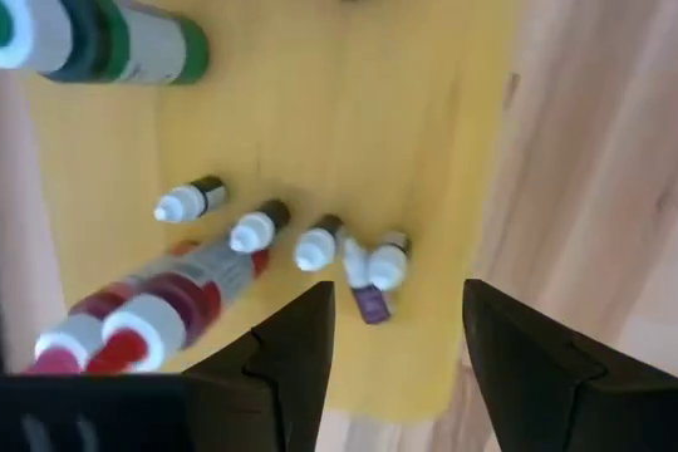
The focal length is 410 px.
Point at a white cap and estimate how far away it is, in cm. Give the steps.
Position in the image: (145, 315)
Edges: (122, 306), (167, 357)
Size in pixels = sqrt((167 - 122)^2 + (357 - 306)^2) = 68 px
Real size ≈ 2.6 cm
Distance from the camera = focal length * real size / size in pixels = 410 * 2.6 / 68 = 15.7 cm
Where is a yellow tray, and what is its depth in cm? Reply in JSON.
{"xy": [338, 114], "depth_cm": 20.6}
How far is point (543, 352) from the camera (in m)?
0.067
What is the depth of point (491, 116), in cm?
19.4
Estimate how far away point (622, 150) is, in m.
0.190
